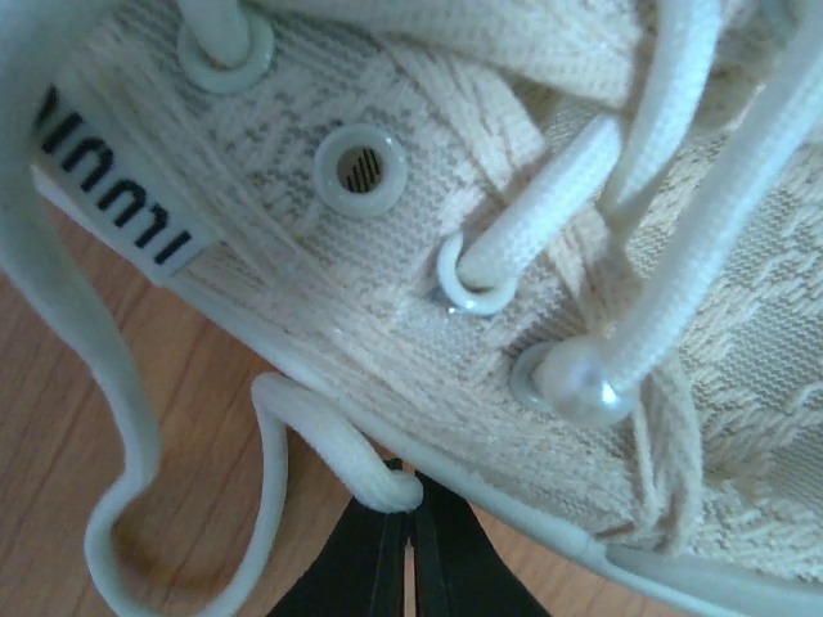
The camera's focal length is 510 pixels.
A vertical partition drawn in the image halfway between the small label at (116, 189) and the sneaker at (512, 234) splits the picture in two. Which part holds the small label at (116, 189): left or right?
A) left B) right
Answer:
A) left
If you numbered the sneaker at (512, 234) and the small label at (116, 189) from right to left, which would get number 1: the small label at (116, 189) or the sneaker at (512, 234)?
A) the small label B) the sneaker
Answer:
B) the sneaker
